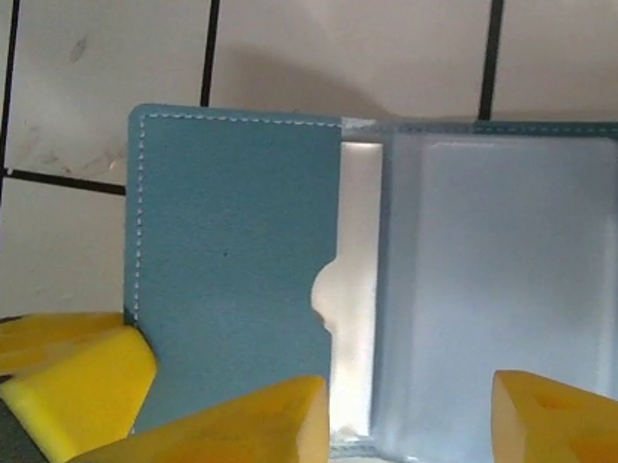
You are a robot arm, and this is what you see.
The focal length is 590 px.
<question>how much distance between gripper fingers and the card holder seen at column 513, row 258
a) 4.2 cm b) 13.7 cm c) 7.5 cm</question>
<answer>c</answer>
